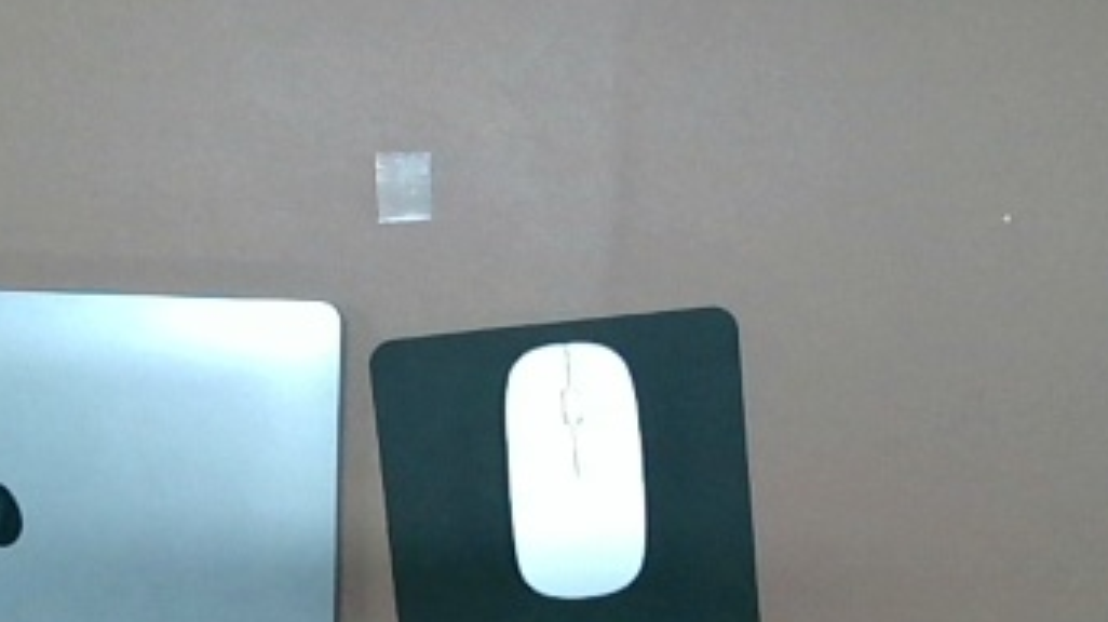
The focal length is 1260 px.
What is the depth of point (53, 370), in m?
0.55
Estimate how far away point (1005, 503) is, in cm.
56.3
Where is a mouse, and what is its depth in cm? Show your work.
Position in the image: (571, 406)
Edge pixels: (569, 345), (582, 597)
Size in the image = √((582 - 569)² + (597 - 345)²) = 252 px
Real size ≈ 11.3 cm
Depth = focal length · real size / size in the image = 1260 · 11.3 / 252 = 56.5 cm
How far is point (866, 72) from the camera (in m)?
0.54
